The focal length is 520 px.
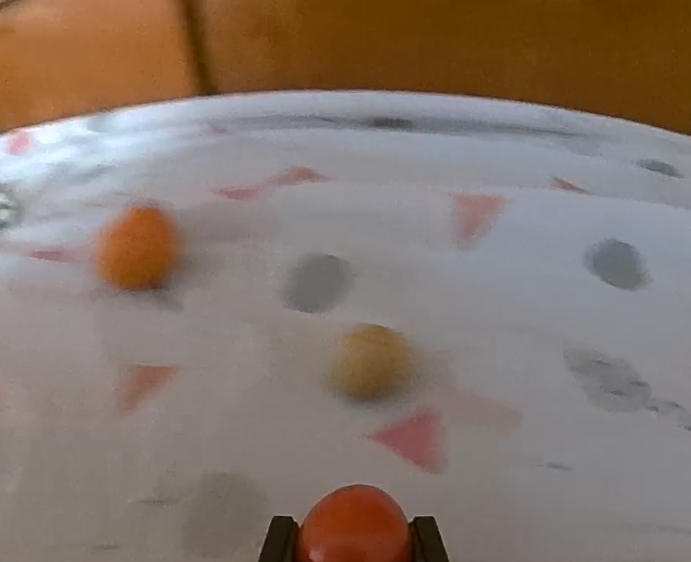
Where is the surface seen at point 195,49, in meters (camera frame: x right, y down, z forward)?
(-0.113, -0.184, 0.359)

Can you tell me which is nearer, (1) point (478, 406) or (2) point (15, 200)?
(1) point (478, 406)

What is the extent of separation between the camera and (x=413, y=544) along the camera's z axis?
9.8 centimetres

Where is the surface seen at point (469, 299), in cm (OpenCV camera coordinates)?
(5.1, 0.7, 20.6)

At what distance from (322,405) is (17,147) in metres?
0.374

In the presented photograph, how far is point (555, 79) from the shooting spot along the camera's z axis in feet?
1.070

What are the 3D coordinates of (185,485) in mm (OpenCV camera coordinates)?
(-51, 63, 148)

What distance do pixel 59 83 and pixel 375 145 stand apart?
0.289 meters

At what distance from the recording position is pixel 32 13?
33.9 cm

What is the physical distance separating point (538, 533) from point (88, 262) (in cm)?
23.5

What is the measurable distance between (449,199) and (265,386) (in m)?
0.116

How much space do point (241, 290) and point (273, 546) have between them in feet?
0.456

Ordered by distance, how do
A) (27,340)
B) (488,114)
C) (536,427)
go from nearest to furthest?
(536,427) → (27,340) → (488,114)

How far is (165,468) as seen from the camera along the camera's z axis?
153 mm

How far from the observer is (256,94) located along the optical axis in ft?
1.174

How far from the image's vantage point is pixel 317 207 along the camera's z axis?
0.237 meters

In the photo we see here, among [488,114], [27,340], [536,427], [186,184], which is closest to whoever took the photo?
[536,427]

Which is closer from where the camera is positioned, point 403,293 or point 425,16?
point 403,293

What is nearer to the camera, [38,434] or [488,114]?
[38,434]

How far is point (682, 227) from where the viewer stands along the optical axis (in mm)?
212

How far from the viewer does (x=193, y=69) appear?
0.368 meters

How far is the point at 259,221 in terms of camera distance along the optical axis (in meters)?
0.241

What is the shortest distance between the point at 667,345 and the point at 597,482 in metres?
0.078
